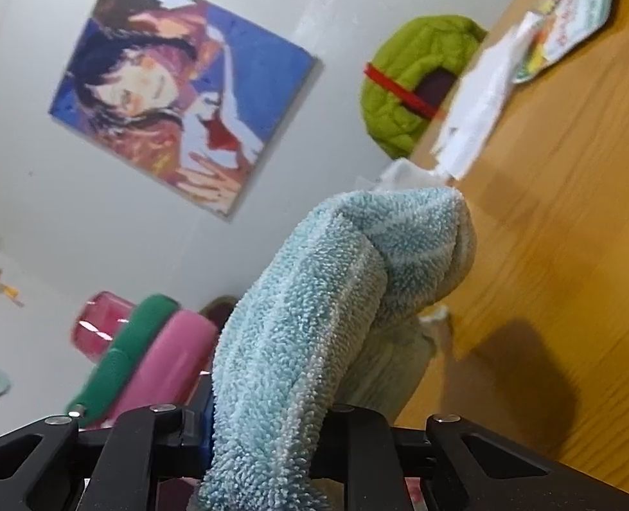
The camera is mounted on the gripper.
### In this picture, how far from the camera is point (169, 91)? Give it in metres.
1.673

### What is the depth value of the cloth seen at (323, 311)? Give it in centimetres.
10.3

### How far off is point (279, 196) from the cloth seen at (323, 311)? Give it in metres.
1.682

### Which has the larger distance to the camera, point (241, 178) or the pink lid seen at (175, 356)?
point (241, 178)

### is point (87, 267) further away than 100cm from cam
yep

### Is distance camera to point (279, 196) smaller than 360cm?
yep

